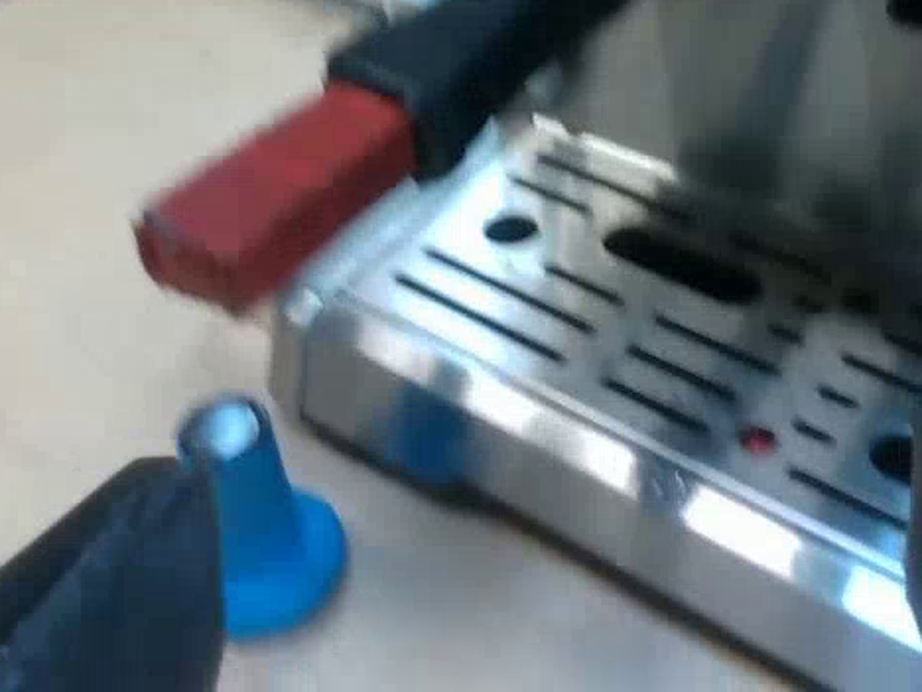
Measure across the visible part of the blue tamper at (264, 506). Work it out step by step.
Physical size: about 7.1 cm
Endpoints: (235, 396), (297, 628)
Size in the image = sqrt((297 - 235)^2 + (628 - 396)^2) = 240 px
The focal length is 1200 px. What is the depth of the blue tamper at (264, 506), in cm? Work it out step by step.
Depth = focal length * physical size / size in the image = 1200 * 7.1 / 240 = 35.5 cm
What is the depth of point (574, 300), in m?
0.376
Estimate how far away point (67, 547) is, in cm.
8.4
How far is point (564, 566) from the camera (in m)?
0.367
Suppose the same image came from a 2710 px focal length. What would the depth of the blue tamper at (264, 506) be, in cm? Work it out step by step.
Depth = focal length * physical size / size in the image = 2710 * 7.1 / 240 = 80.2 cm
